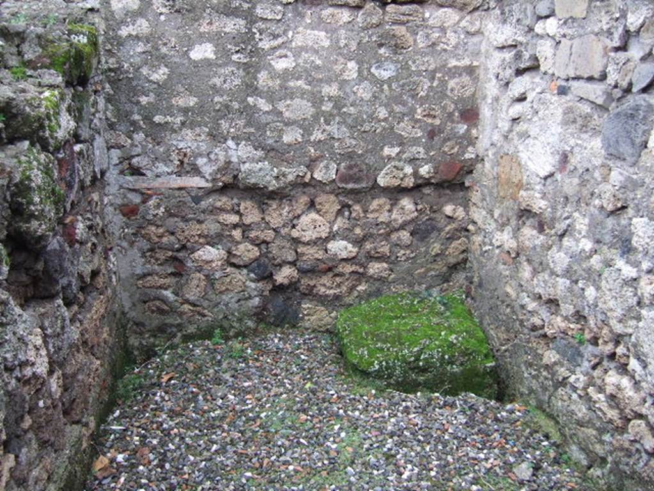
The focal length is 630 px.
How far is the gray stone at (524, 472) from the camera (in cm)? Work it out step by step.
Opposite edges: (513, 470), (533, 470)
Real size: about 8.5 cm
Size in the image = 533 - 513 = 20 px
Distance = focal length * real size / size in the image = 630 * 8.5 / 20 = 267.8 cm
